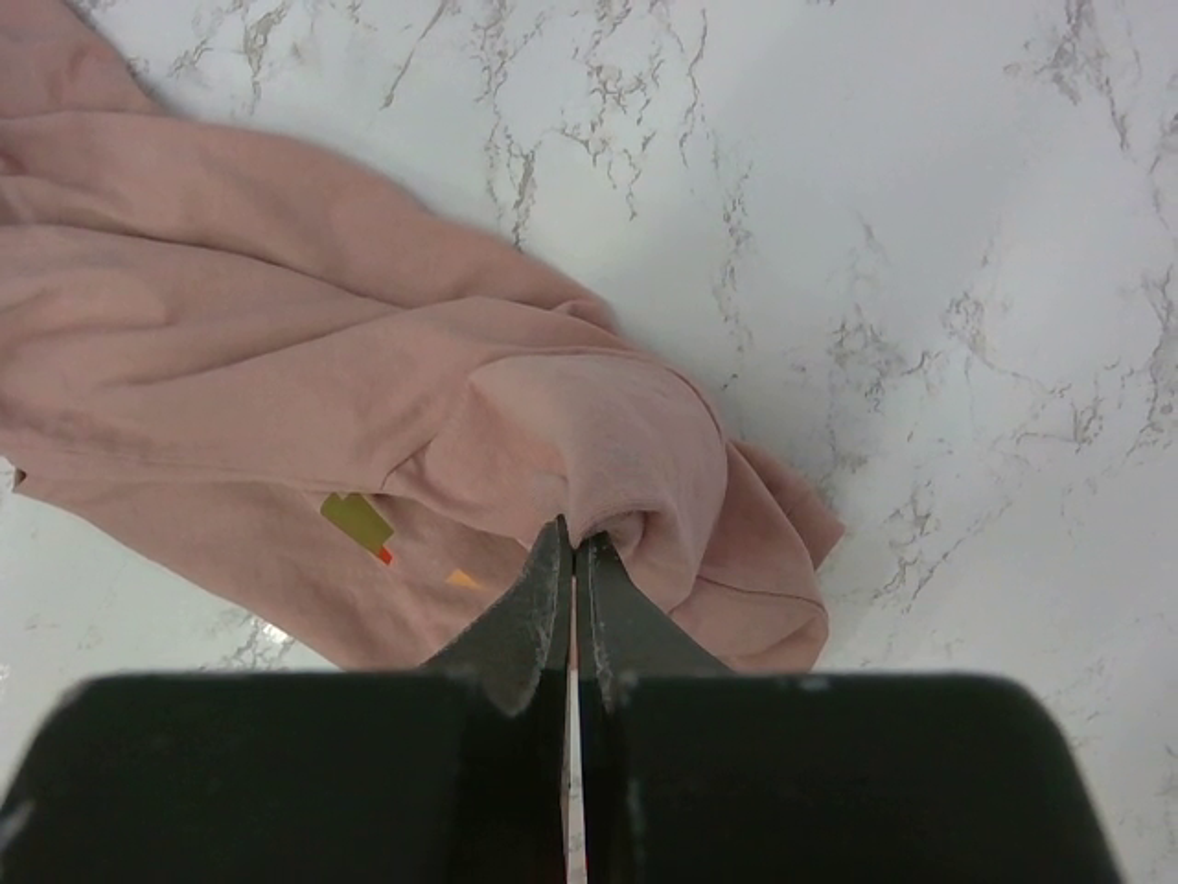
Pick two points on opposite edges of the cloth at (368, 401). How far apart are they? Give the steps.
True size ≈ 19.7 cm
Edges: (255, 611), (464, 226)
Size in the image = √((464 - 255)² + (611 - 226)²) = 438 px
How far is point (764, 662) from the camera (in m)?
0.262
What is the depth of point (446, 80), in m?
0.330
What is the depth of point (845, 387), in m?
0.310
